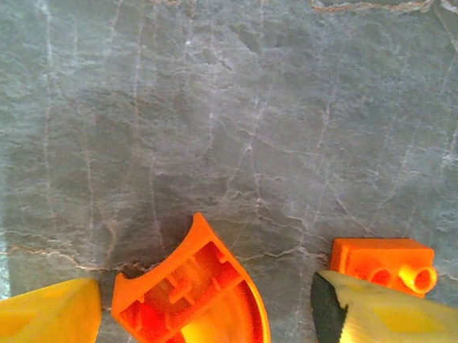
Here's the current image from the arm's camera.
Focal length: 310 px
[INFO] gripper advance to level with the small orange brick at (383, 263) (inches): 0.3
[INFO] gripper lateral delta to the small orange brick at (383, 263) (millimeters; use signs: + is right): +56
